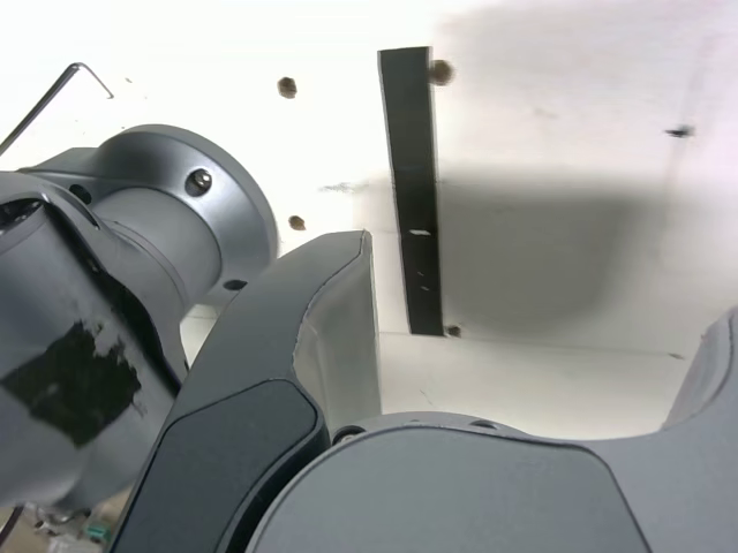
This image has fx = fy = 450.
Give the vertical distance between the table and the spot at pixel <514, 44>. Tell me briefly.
It's 0.0 inches up.
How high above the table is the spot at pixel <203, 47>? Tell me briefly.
Its height is 0.0 inches.
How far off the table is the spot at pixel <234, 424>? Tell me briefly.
Its height is 6.0 inches.
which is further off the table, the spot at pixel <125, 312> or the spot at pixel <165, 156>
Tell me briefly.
It's the spot at pixel <125, 312>.
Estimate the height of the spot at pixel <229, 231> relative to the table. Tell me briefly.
It's 0.7 inches up.
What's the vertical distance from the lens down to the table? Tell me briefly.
The camera is at 7.3 inches.
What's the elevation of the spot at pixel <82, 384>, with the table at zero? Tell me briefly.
Its height is 4.4 inches.
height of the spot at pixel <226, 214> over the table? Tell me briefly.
Its height is 0.7 inches.
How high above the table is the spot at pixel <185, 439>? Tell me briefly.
It's 6.1 inches up.
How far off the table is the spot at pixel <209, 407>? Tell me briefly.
It's 5.9 inches up.
